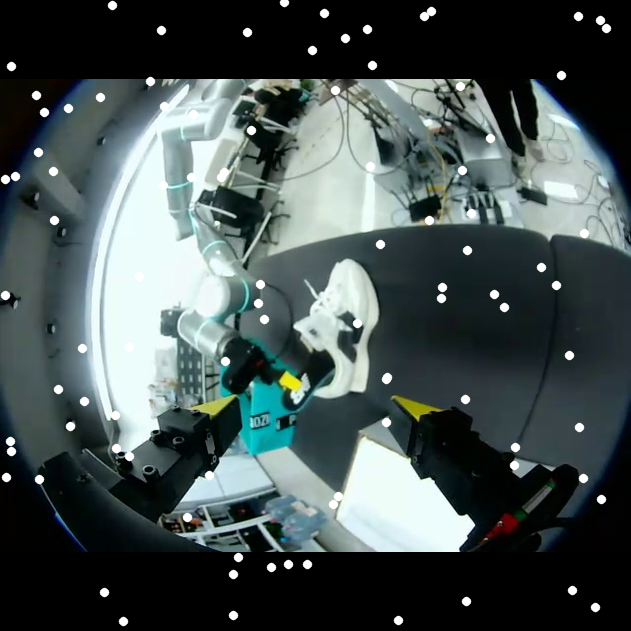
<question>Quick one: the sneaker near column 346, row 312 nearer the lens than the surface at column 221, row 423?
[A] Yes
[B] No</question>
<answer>[B] No</answer>
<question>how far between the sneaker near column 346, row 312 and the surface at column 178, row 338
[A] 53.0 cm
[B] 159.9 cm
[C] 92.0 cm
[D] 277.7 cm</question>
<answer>[D] 277.7 cm</answer>
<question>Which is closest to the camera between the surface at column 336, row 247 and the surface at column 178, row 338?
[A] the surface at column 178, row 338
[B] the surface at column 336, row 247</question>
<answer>[B] the surface at column 336, row 247</answer>
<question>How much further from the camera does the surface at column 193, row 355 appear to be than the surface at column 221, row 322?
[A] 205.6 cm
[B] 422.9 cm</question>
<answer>[A] 205.6 cm</answer>
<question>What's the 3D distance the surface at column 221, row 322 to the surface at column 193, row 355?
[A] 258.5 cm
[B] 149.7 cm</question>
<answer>[A] 258.5 cm</answer>
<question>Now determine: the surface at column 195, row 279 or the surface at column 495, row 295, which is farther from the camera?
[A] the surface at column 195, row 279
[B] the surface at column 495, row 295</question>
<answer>[A] the surface at column 195, row 279</answer>
